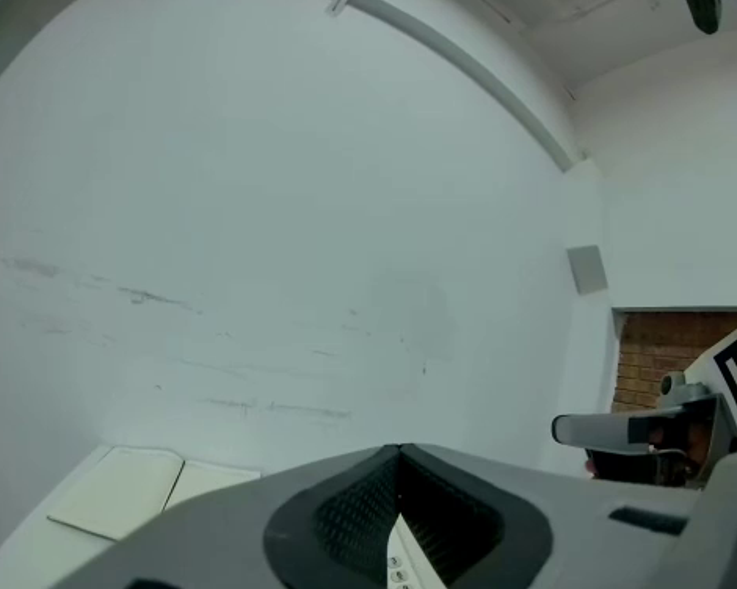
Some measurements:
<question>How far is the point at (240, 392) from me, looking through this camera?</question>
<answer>about 37.6 centimeters</answer>
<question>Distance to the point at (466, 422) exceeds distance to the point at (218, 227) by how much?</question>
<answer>about 14.7 centimeters</answer>
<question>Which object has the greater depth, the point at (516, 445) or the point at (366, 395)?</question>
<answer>the point at (516, 445)</answer>
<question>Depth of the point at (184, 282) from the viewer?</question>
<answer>about 36.5 centimeters</answer>
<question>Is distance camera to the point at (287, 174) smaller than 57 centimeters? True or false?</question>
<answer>true</answer>
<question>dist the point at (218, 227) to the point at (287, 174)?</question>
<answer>about 16.6 centimeters</answer>
